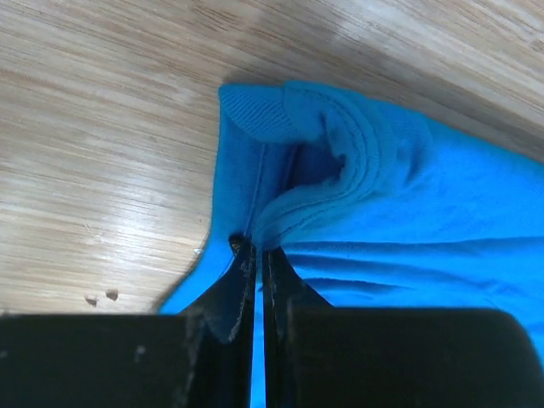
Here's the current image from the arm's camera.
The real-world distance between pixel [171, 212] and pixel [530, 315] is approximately 0.229m.
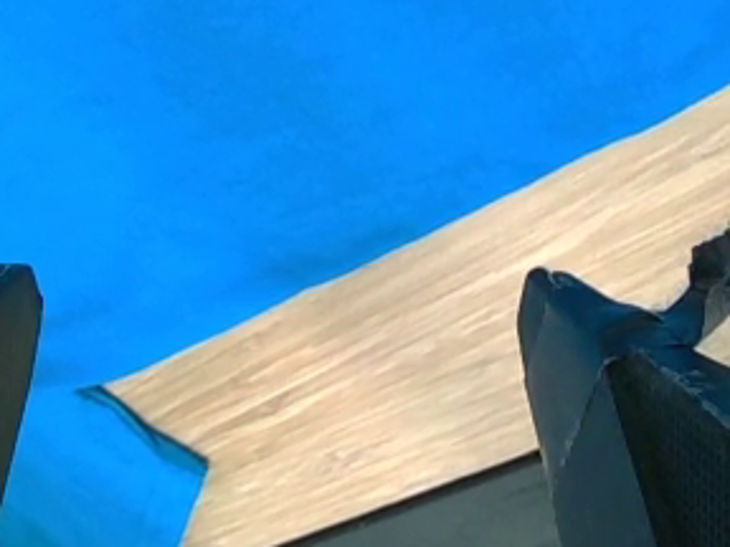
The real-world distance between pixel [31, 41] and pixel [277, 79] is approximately 0.081m.
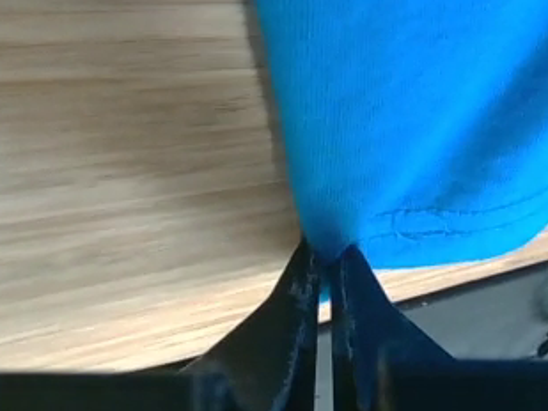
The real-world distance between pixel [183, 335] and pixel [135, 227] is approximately 0.049m.
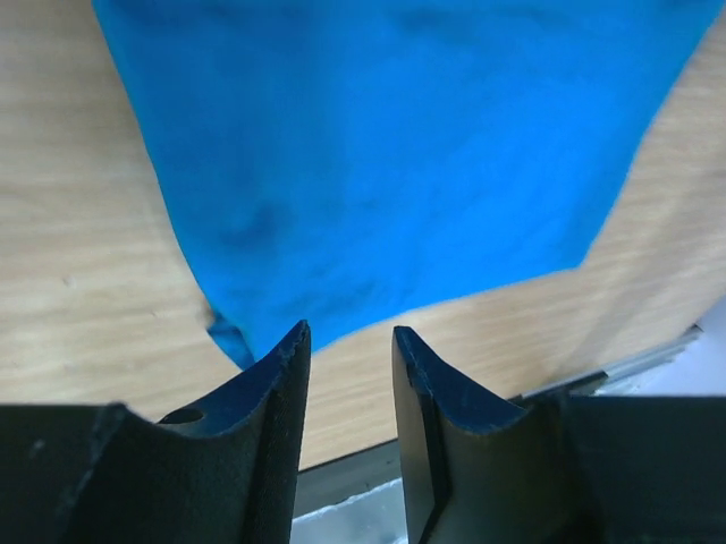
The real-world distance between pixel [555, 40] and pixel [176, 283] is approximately 0.181m.
